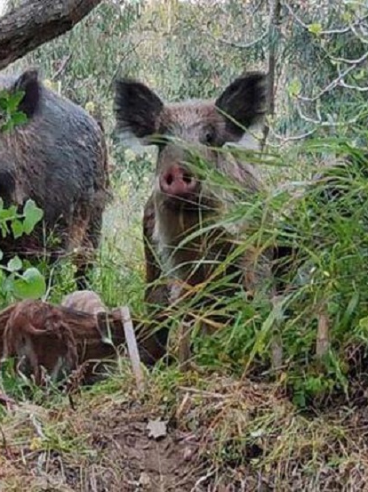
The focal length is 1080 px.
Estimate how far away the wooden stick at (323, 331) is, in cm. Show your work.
Endpoints: (323, 305), (321, 357)
Real span ≈ 16.8 cm
Span in pixels = sqrt((323 - 321)^2 + (357 - 305)^2) = 52 px
Depth = focal length * real span / span in pixels = 1080 * 16.8 / 52 = 348.9 cm
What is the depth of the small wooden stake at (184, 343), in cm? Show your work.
Endpoints: (184, 322), (184, 370)
Real span ≈ 17.6 cm
Span in pixels = 370 - 322 = 48 px
Depth = focal length * real span / span in pixels = 1080 * 17.6 / 48 = 396.0 cm
